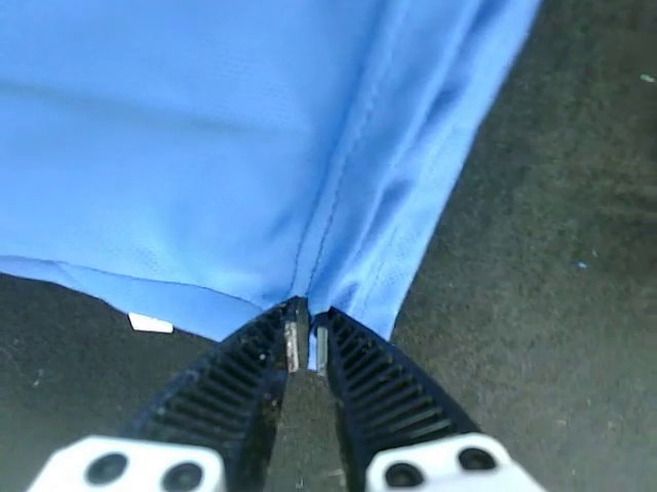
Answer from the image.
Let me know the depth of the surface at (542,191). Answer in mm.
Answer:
The camera is 136 millimeters from the surface at (542,191).
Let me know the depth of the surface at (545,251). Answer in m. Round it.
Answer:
I'd say 0.15 meters.
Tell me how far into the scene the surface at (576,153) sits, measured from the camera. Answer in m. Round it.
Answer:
About 0.13 meters from the camera.
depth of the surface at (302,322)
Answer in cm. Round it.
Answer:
That's 13 centimeters.
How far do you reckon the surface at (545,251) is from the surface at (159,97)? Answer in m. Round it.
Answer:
They're about 0.12 meters apart.
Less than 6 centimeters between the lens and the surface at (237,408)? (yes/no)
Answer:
no
